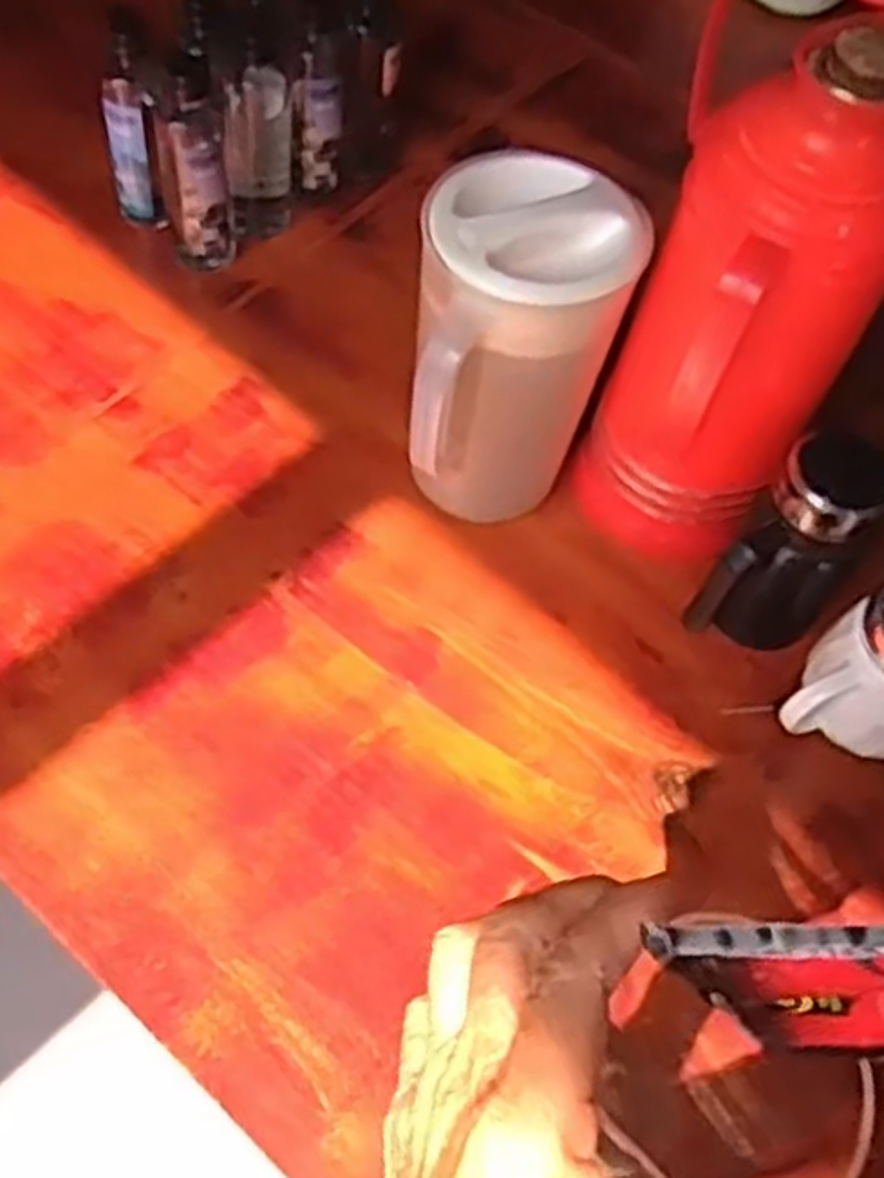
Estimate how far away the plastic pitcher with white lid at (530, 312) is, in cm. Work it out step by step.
Edges: (575, 161), (431, 503)
Actual size: about 24.0 cm
Size in pixels = sqrt((575 - 431)^2 + (503 - 161)^2) = 371 px
Focal length: about 1190 px
Distance = focal length * actual size / size in pixels = 1190 * 24.0 / 371 = 77.0 cm
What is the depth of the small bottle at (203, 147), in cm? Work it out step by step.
Edges: (179, 51), (208, 270)
Actual size: about 17.2 cm
Size in pixels = sqrt((208 - 179)^2 + (270 - 51)^2) = 221 px
Distance = focal length * actual size / size in pixels = 1190 * 17.2 / 221 = 92.6 cm
